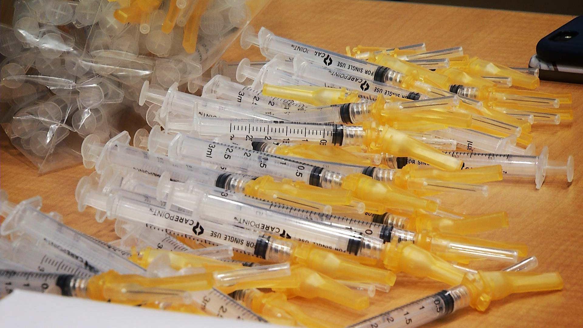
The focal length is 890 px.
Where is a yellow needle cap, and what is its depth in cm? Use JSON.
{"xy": [146, 282], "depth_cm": 36.1}
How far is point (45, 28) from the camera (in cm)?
51.7
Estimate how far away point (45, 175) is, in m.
0.513
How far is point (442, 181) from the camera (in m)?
0.452
